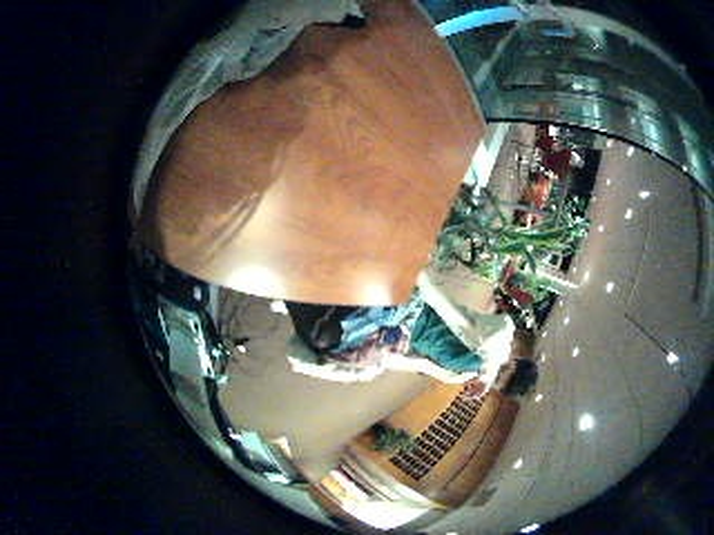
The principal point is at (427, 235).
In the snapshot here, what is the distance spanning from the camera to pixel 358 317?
0.54m

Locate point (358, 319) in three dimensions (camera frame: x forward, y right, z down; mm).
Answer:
(525, -248, 298)

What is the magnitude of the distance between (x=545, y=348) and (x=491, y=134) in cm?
663.3

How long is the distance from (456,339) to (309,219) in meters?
0.80

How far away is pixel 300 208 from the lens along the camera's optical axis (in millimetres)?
192

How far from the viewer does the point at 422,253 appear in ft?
1.43

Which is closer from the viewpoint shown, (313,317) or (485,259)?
(313,317)

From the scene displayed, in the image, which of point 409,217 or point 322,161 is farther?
point 409,217

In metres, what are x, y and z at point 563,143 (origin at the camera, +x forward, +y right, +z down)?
(2.345, 2.554, -1.737)

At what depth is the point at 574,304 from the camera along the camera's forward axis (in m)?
3.86

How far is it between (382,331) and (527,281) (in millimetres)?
4171

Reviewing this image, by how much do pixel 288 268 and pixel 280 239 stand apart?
4.7 cm

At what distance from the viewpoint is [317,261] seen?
23.4 centimetres

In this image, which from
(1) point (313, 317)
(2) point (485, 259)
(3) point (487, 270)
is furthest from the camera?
(2) point (485, 259)

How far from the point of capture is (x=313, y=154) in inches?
7.22

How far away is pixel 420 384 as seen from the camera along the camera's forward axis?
10.388 feet

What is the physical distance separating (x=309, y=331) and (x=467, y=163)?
2.431 feet

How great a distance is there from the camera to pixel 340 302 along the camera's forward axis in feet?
0.93

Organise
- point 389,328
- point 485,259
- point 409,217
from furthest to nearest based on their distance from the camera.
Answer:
point 485,259
point 389,328
point 409,217

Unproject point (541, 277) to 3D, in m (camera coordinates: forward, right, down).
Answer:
(4.043, 3.140, 1.172)

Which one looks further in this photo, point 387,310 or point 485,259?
point 485,259

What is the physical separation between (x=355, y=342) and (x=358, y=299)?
1.012 ft

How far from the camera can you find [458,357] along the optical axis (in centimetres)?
69.6
